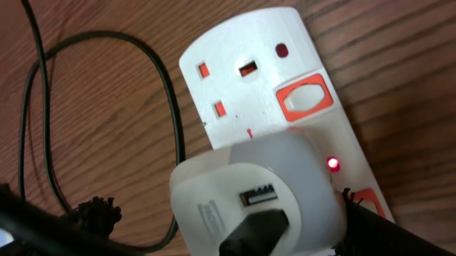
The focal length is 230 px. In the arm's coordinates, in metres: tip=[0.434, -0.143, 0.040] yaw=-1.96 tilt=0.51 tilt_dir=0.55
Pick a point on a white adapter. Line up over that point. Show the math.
White adapter: at (249, 178)
Going straight down, the gripper lands at: (225, 211)
Error right in the image ≈ 0.014 m
Error up in the image ≈ 0.020 m
Image right, in the arm's axes = (cos(yaw), sin(yaw)) = (cos(-1.96), sin(-1.96)) = (-0.379, -0.925)
Image up, in the arm's axes = (-sin(yaw), cos(yaw)) = (0.925, -0.379)
Move = error right × image right + error up × image up = 0.014 × (-0.379, -0.925) + 0.020 × (0.925, -0.379) = (0.013, -0.021) m
New position = tip + move = (0.434, -0.143) + (0.013, -0.021) = (0.447, -0.164) m
Distance to move = √(0.013² + (-0.021)²) = 0.025 m
Lined up before moving (within 0.02 m)? 0.025 ≥ 0.02, so no
